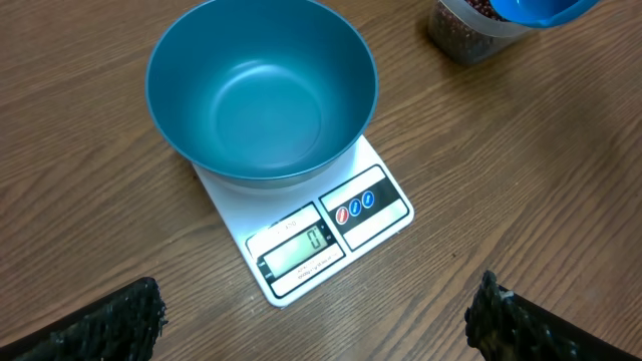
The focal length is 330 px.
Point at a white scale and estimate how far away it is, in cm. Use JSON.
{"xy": [306, 226], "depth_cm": 28.0}
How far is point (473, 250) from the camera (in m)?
0.306
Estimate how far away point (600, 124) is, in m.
0.378
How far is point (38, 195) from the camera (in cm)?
28.9
